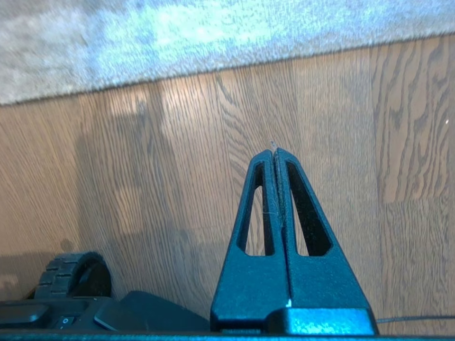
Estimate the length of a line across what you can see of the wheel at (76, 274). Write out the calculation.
Real size: about 11.3 cm
Edges: (41, 276), (109, 274)
Size in the image = sqrt((109 - 41)^2 + (276 - 274)^2) = 68 px
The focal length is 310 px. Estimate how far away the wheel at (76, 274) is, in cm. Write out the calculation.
Depth = focal length * real size / size in the image = 310 * 11.3 / 68 = 51.5 cm
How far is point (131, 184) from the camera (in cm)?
54.9
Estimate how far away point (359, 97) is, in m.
0.500
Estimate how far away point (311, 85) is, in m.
0.499
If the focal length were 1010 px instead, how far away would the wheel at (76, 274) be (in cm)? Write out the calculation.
Depth = focal length * real size / size in the image = 1010 * 11.3 / 68 = 167.8 cm
